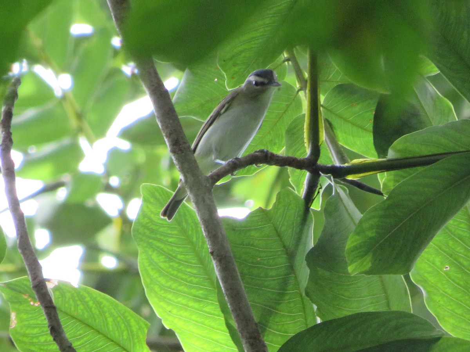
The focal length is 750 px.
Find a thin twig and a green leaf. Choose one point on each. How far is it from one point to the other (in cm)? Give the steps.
Thin twig: at (313, 130), depth ≈ 55.0 cm
Green leaf: at (275, 266), depth ≈ 55.1 cm
Offset in the image plane ≈ 10.4 cm
Depth offset = 55.1 - 55.0 = 0.1 cm
Total distance = √(offset in the image plane² + depth offset²) = √(10.4² + 0.1²) = 10.4 cm
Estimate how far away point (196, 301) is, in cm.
57.4
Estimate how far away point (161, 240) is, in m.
0.589
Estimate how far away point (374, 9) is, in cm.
32.6
